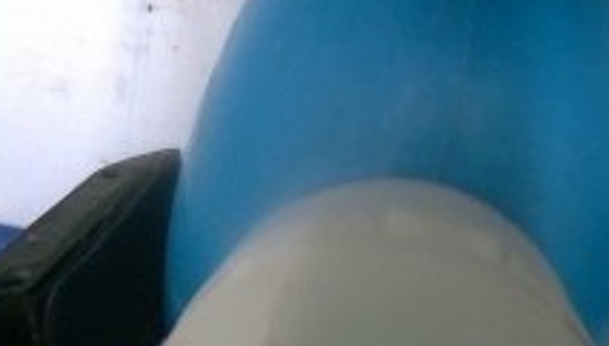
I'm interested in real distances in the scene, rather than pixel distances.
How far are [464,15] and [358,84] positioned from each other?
15 mm

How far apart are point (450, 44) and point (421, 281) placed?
1.18 inches

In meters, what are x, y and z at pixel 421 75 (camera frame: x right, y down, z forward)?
(0.014, -0.011, 0.071)

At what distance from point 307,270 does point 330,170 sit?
1.7 cm

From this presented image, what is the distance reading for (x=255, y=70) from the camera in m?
0.080

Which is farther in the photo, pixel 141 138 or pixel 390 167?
pixel 141 138

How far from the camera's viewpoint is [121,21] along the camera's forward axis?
355 mm

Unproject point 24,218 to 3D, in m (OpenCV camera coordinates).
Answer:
(-0.167, 0.027, 0.401)

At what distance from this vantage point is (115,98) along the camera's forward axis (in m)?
0.368

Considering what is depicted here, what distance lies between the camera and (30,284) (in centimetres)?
6.8

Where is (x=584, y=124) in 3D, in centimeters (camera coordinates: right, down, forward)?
(3.4, -0.6, 7.2)

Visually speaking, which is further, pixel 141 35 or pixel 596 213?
pixel 141 35

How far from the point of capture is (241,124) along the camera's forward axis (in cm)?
7.9

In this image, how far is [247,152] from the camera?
77 millimetres

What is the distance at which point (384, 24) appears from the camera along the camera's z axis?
0.073m

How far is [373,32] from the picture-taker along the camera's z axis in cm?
7.3

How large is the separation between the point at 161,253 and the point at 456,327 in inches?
2.03

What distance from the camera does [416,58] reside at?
0.071 m

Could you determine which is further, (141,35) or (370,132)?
(141,35)

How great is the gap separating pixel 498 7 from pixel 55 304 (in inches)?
2.36
